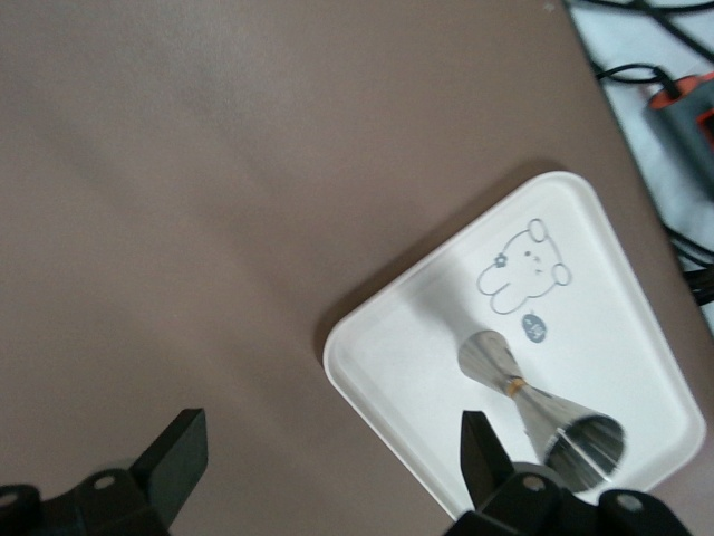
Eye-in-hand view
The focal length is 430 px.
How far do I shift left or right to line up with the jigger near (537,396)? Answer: 11.4 centimetres to the right.
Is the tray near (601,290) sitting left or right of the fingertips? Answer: Right.
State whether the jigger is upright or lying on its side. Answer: Lying on its side
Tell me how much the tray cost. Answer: I can't tell the tray's price from the photo.
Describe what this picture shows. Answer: A metal double-ended jigger lies on a white tray with a cartoon animal drawing, on a brown surface, with black gripper fingers at the bottom edge and cables in the top right corner.
